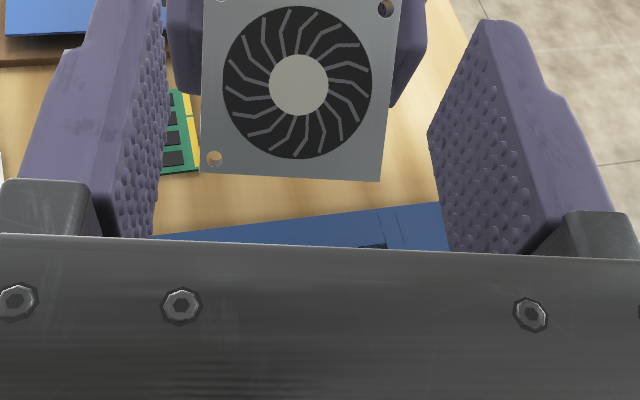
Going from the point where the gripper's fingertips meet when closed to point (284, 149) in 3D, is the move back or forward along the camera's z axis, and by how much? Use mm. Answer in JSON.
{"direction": "forward", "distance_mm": 37}

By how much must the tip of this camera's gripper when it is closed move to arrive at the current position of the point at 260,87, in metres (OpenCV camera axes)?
(-0.016, -0.002, 0.031)

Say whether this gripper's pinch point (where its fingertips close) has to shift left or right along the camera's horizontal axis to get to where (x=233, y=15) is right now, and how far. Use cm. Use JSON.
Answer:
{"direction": "left", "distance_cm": 2.2}

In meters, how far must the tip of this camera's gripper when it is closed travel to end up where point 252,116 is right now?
0.038

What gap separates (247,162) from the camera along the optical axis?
0.165 metres

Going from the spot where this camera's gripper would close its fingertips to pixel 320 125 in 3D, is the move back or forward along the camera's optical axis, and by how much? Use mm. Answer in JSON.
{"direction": "forward", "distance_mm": 37}

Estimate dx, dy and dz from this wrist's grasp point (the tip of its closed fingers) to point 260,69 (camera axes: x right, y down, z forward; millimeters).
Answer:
(-15, -7, 30)

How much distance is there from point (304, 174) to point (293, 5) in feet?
0.161

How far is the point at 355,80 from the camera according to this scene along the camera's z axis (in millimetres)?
162

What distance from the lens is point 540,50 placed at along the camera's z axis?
1.675m

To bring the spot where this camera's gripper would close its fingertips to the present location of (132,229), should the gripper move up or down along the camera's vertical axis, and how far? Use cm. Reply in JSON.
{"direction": "down", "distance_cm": 3.6}

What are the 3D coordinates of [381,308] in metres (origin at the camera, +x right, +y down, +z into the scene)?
(0.007, 0.013, 0.067)

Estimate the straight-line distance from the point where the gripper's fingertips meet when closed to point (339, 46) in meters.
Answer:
0.035

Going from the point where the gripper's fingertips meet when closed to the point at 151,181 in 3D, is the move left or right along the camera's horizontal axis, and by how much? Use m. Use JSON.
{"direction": "left", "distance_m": 0.034}

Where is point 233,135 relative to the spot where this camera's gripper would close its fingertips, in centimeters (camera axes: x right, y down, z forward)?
(-2.4, 1.2, 3.4)

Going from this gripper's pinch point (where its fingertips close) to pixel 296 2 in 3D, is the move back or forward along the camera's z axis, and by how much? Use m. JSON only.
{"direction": "forward", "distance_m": 0.026}

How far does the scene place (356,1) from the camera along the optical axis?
15.6 centimetres

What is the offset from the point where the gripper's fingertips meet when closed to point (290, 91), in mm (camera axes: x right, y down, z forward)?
(-7, -1, 33)

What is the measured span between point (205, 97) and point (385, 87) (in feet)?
0.175

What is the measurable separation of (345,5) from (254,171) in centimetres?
5.5
